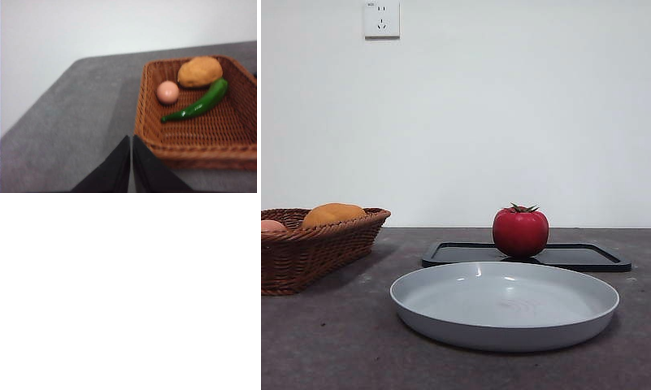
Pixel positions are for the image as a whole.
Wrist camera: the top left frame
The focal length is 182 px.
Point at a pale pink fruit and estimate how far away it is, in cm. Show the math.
Location: (168, 91)
Opposite edges: (156, 92), (179, 92)
Apparent size = 179 - 156 = 23 px
Actual size ≈ 4.3 cm
Distance = focal length · actual size / apparent size = 182 · 4.3 / 23 = 34.0 cm
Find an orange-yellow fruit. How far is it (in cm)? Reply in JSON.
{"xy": [199, 72], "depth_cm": 36.1}
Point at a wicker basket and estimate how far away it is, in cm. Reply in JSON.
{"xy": [149, 133], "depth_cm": 25.1}
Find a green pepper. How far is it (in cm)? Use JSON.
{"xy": [201, 104], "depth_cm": 31.0}
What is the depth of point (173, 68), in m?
0.434
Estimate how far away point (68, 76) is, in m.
0.590
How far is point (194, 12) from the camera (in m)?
0.648
